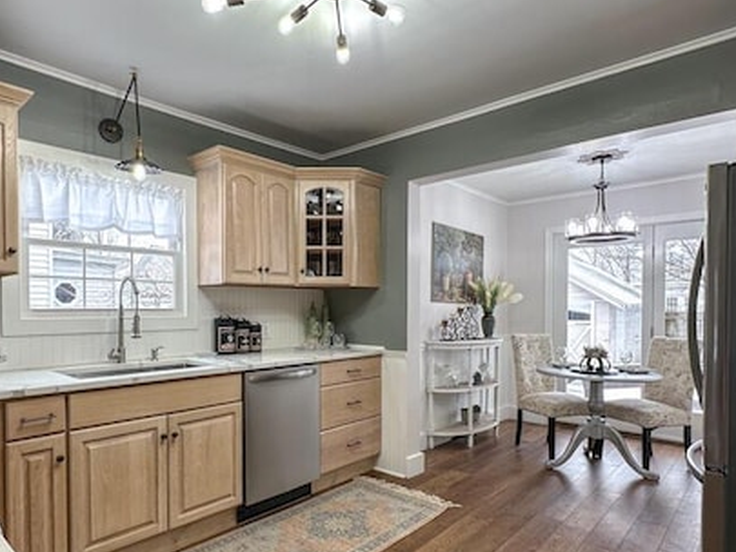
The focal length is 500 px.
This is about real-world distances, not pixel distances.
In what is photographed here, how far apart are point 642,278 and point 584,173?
1.28 meters

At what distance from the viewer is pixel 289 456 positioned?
2867mm

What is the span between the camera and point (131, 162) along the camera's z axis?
249 centimetres

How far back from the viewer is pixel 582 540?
8.75 feet

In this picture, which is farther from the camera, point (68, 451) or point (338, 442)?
point (338, 442)

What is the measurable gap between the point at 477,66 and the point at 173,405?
2320 millimetres

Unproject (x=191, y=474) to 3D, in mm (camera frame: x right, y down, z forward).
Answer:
(-888, 1002, 2357)

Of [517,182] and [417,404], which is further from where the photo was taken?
[517,182]

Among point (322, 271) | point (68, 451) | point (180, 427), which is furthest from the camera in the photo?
point (322, 271)

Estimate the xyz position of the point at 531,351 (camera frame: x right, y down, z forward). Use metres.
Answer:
(1.43, 0.70, 4.60)

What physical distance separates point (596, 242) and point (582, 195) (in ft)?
4.46

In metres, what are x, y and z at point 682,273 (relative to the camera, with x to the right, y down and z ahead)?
(2.90, 0.01, 5.04)

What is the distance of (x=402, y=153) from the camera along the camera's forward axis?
3.75 m

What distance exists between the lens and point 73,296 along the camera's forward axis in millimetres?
2626

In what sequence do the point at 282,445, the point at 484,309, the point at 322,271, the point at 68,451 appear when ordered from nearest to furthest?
the point at 68,451, the point at 282,445, the point at 322,271, the point at 484,309

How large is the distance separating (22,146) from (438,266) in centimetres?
339

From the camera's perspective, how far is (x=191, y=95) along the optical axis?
298 centimetres

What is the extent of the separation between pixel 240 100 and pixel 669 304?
14.3 ft

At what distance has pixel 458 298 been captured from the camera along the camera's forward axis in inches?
198

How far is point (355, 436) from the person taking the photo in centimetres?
339

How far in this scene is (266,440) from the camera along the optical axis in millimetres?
2749

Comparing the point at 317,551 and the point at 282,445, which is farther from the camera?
the point at 282,445

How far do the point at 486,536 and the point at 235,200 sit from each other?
8.02 ft
